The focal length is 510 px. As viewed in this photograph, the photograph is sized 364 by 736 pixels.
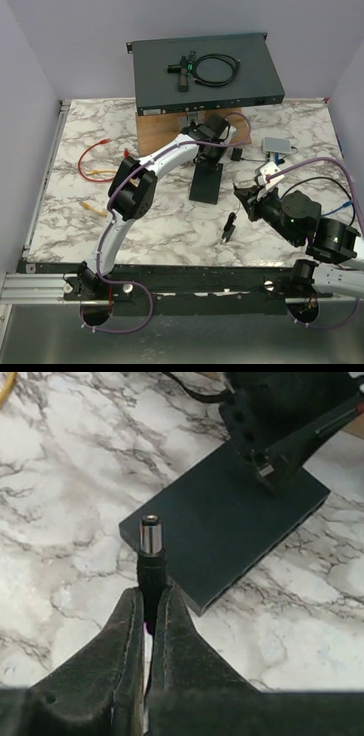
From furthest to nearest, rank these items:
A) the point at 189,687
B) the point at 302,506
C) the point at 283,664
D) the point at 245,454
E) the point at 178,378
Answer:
1. the point at 178,378
2. the point at 302,506
3. the point at 283,664
4. the point at 245,454
5. the point at 189,687

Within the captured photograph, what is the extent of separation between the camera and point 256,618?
0.421 meters

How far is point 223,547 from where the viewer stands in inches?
16.55

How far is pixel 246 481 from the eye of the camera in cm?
44.7

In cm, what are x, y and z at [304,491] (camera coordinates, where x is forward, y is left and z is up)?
(44.5, -10.7, 5.5)

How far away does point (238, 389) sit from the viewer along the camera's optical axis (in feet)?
1.038

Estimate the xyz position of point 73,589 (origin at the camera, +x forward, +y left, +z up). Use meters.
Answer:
(0.427, 0.090, -0.029)

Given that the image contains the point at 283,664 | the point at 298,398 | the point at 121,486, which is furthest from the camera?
the point at 121,486

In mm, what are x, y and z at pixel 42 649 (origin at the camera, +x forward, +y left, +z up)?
(405, 110, -75)

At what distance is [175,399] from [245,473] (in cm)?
12.4

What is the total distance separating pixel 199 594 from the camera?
403mm

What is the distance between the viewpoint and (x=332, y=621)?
0.422m

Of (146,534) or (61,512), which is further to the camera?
(61,512)

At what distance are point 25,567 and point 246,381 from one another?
0.806 feet

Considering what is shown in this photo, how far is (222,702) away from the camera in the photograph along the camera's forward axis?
34mm

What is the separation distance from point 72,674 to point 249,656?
1.100 ft

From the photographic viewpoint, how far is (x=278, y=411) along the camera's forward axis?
0.321 meters

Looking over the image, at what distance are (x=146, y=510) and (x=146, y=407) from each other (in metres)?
0.135

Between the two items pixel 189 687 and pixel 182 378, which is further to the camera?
pixel 182 378

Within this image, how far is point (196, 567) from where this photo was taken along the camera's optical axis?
0.413 m

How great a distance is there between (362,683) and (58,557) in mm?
267

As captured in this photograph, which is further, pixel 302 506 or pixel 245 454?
pixel 302 506

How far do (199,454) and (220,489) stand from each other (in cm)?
6.1
